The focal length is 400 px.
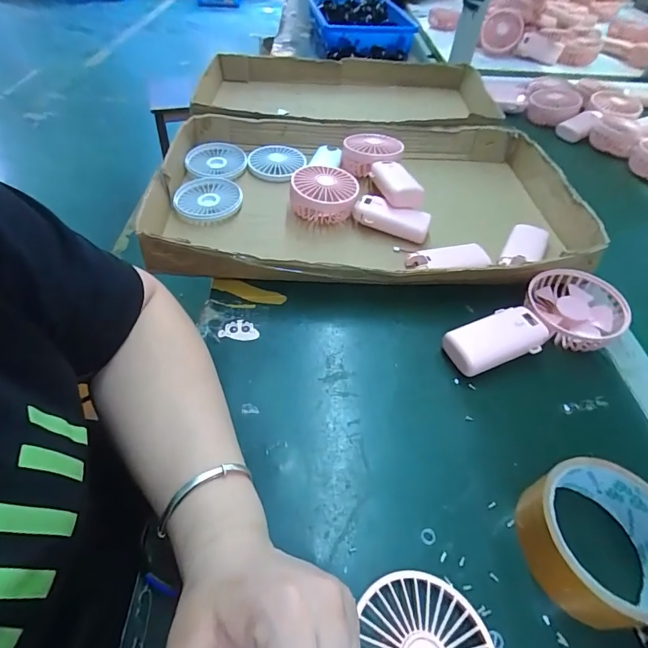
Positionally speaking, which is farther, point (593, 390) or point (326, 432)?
point (593, 390)

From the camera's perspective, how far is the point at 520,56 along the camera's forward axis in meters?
0.90

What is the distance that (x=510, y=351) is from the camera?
1.265 ft

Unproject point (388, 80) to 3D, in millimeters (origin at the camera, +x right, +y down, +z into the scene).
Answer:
(136, -514, 804)

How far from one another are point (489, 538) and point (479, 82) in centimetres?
82.0

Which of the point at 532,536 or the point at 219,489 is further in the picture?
the point at 532,536

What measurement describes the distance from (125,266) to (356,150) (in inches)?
14.52

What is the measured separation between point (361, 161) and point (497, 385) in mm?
342

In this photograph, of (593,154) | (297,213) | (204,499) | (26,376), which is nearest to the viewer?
(26,376)

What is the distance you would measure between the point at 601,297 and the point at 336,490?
33.8 cm

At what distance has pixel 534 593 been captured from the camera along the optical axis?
28.9 cm

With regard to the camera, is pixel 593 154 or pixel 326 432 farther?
pixel 593 154

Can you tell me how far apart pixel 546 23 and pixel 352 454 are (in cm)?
120.8

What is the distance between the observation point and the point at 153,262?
1.388 ft

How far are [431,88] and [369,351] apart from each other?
0.68 m

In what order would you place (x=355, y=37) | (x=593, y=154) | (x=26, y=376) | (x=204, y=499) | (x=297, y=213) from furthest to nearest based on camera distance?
(x=355, y=37), (x=593, y=154), (x=297, y=213), (x=204, y=499), (x=26, y=376)

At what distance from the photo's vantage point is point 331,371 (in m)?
0.38

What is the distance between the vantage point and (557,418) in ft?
1.22

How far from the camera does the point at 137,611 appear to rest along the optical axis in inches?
10.52

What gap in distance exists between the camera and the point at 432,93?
2.606ft

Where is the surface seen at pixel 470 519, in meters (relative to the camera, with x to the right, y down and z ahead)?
(0.107, 0.142, 0.315)

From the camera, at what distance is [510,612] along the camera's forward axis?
0.28 m

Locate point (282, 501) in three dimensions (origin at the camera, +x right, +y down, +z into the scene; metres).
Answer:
(-0.032, 0.130, 0.312)
